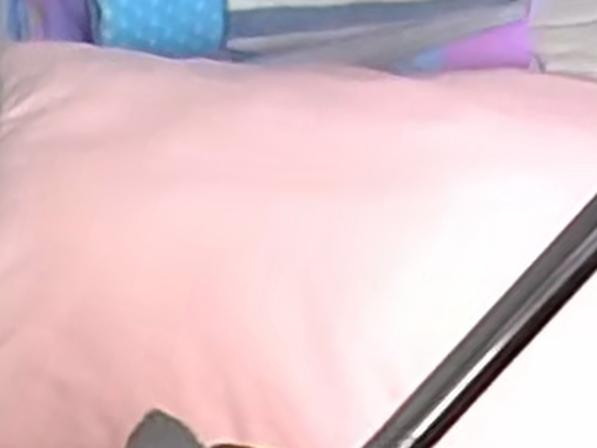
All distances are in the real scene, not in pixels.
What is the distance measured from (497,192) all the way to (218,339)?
24.1cm

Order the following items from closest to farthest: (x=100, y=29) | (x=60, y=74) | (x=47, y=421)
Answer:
(x=47, y=421)
(x=60, y=74)
(x=100, y=29)

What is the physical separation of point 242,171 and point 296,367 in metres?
0.148

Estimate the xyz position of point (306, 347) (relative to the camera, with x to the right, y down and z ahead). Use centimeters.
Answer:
(0.5, 9.0, 85.3)

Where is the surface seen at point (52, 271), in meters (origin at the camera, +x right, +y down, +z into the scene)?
(-0.174, 0.034, 0.806)

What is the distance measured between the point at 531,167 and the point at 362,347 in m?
0.191

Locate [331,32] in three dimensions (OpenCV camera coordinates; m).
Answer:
(0.030, -0.176, 1.056)

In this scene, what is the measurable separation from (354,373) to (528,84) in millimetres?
276

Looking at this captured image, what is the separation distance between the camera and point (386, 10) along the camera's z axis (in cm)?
105.9

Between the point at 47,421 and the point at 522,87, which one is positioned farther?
the point at 522,87

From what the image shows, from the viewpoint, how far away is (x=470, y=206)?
0.886m

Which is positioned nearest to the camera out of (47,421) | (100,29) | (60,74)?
(47,421)

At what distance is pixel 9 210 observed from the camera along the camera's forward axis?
32.31 inches

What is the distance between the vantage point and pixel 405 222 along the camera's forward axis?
87.1 centimetres

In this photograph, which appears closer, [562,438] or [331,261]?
[331,261]

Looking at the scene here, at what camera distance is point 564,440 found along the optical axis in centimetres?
94.4

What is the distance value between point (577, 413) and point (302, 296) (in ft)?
0.868

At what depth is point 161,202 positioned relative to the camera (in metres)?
0.822

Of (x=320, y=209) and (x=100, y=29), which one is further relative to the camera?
(x=100, y=29)

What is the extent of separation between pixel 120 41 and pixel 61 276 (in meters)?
0.263

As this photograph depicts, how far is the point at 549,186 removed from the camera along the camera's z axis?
2.954 feet

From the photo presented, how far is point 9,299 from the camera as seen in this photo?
2.628 feet

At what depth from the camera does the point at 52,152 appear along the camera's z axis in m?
0.840
